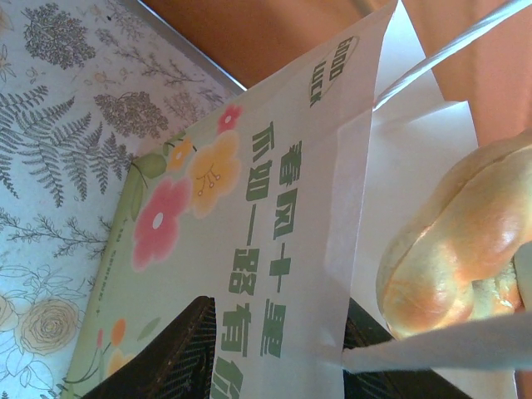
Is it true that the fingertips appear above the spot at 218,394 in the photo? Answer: yes
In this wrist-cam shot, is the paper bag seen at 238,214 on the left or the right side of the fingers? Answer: left
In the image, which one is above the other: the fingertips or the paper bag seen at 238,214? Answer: the paper bag seen at 238,214
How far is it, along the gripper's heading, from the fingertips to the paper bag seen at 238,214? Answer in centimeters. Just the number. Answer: 6.9
